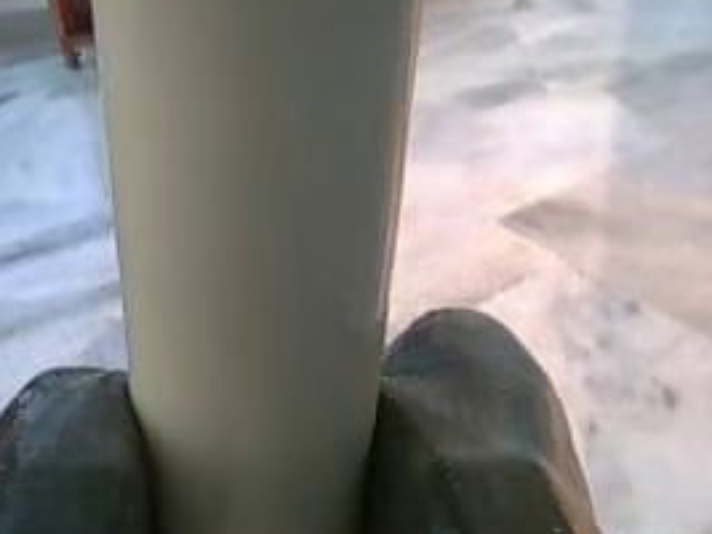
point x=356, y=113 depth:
7.1 centimeters
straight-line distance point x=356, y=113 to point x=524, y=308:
128.9 centimeters
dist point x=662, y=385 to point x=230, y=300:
117.1 centimeters
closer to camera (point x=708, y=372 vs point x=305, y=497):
point x=305, y=497
